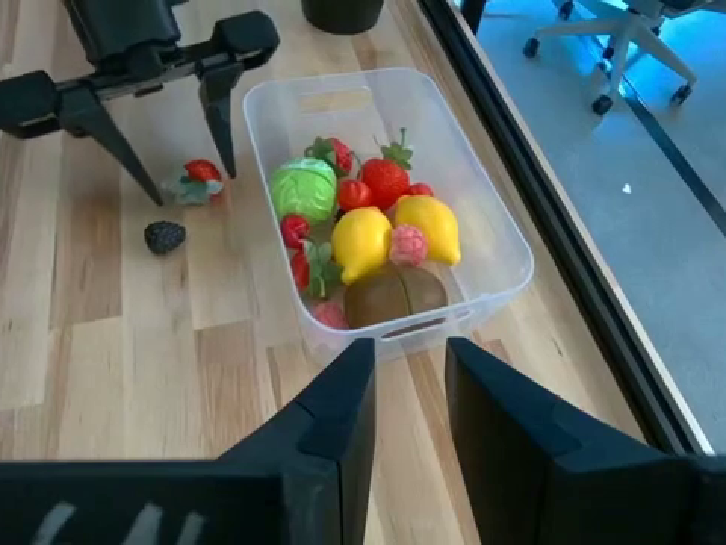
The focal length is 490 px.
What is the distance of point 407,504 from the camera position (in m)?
0.281

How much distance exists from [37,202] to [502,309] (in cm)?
34.9

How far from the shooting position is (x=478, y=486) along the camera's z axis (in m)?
0.083

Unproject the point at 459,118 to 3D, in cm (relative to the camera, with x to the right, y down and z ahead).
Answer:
(8.9, -14.2, 45.5)

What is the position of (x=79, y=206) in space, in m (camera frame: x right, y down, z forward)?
(-0.208, -0.048, 0.361)

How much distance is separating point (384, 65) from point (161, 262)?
292 mm

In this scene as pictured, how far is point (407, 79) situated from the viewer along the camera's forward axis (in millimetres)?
378

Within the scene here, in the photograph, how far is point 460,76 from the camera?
483mm

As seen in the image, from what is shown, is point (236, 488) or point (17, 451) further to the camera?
point (17, 451)

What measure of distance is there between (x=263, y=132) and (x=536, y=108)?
1.665 metres

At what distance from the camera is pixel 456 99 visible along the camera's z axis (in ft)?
1.543

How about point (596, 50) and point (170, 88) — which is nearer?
point (170, 88)

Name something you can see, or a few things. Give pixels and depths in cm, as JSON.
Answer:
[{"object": "brown kiwi", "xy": [392, 297], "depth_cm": 30.3}]

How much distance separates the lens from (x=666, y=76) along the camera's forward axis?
199.2 cm

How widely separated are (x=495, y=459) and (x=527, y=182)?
0.367 metres

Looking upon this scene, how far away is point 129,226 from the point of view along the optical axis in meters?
0.357

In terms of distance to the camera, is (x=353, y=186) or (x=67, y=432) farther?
(x=353, y=186)

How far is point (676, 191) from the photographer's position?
165.7 cm
